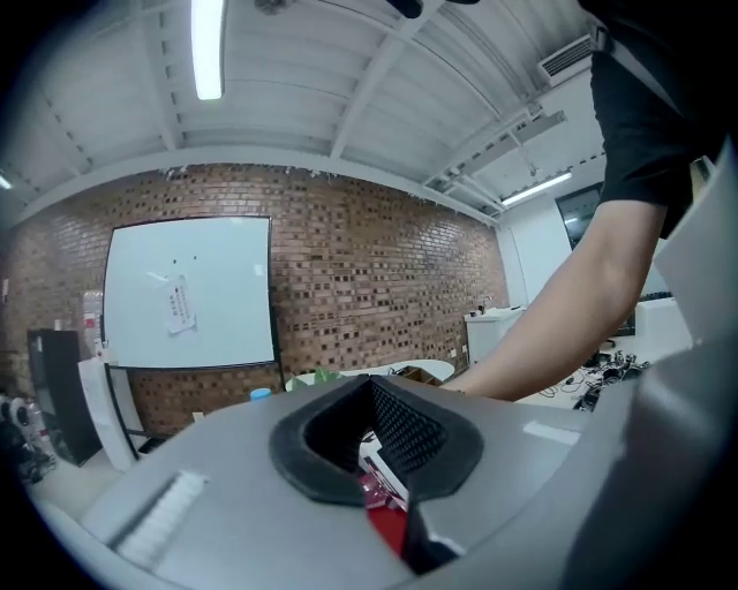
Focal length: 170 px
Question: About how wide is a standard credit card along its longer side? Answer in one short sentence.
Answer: A standard credit card is about 8.6 centimetres along its longer side.

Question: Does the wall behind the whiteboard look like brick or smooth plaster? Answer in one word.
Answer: Brick

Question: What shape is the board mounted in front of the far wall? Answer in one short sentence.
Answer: The board is roughly rectangular.

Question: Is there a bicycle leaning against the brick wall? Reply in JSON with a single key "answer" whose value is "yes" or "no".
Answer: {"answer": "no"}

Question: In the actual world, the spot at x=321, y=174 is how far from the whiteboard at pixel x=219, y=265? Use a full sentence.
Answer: The real-world distance between the spot at x=321, y=174 and the whiteboard at pixel x=219, y=265 is approximately 1.31 meters.

